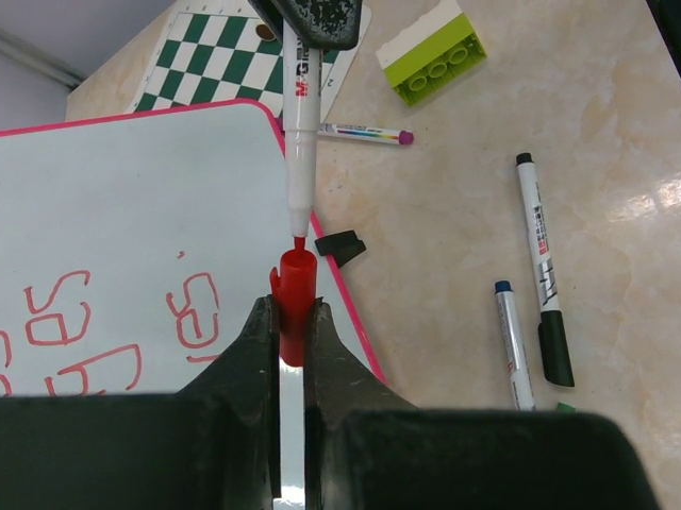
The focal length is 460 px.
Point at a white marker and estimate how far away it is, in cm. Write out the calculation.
Pixel: (552, 339)
Endpoints: (519, 155), (560, 385)
Span in the image = √((560 - 519)² + (385 - 155)²) = 234 px
Actual span ≈ 13.9 cm
Depth = focal length × actual span / span in the image = 460 × 13.9 / 234 = 27.3 cm
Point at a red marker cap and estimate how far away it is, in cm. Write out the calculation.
Pixel: (293, 281)
Endpoints: (277, 302), (313, 302)
Span in the image = 313 - 277 = 36 px
Actual span ≈ 1.1 cm
Depth = focal length × actual span / span in the image = 460 × 1.1 / 36 = 14.1 cm
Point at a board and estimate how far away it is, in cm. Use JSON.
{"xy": [214, 63], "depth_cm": 52.1}
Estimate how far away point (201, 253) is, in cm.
33.4
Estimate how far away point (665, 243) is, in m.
0.241
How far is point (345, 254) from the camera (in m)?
0.344
